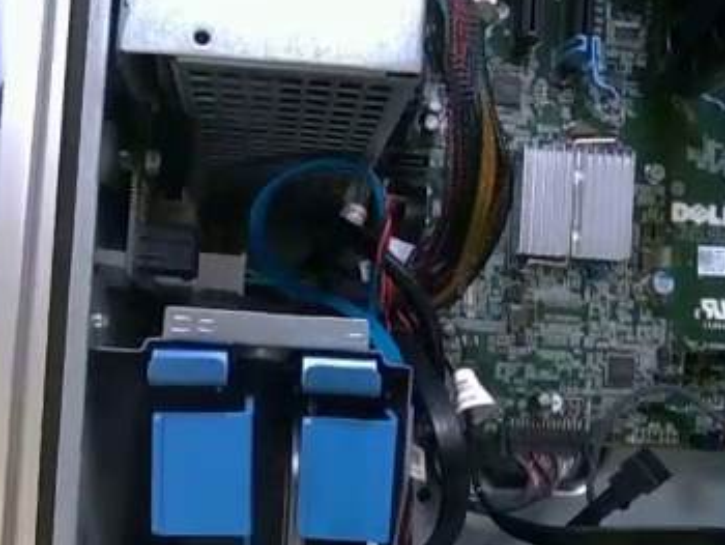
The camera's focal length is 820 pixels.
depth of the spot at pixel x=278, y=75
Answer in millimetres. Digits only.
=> 176
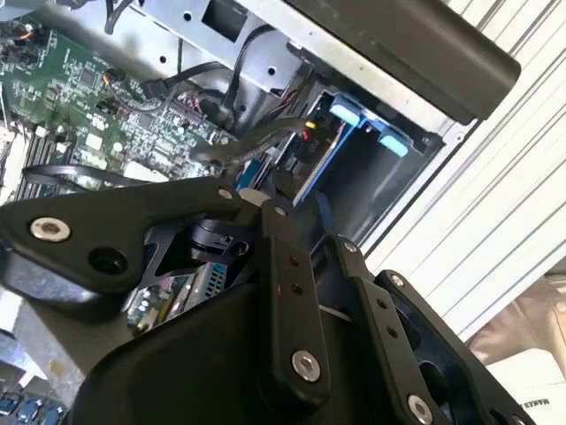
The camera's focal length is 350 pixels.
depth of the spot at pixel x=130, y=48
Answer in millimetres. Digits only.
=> 309
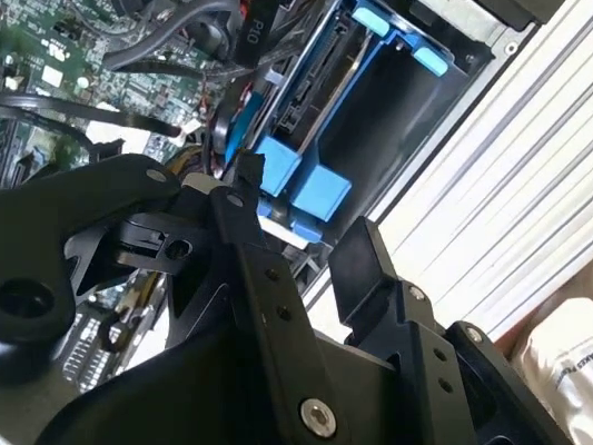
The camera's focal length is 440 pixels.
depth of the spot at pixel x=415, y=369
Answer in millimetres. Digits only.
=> 86
